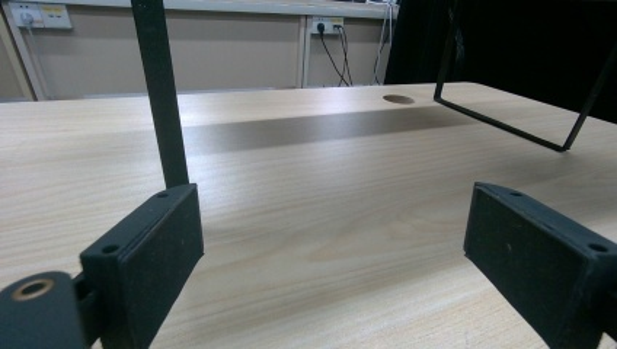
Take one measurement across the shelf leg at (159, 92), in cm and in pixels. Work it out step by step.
Real size ≈ 1.0 cm
Endpoints: (149, 94), (175, 90)
Size in pixels = √((175 - 149)² + (94 - 90)²) = 26 px
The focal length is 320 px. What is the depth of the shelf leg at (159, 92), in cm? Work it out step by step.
Distance = focal length · real size / size in pixels = 320 · 1.0 / 26 = 12.3 cm
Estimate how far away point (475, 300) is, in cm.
13.8
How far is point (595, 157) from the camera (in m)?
0.291
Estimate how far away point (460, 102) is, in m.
0.426
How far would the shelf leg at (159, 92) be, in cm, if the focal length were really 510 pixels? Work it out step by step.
Distance = focal length · real size / size in pixels = 510 · 1.0 / 26 = 19.6 cm
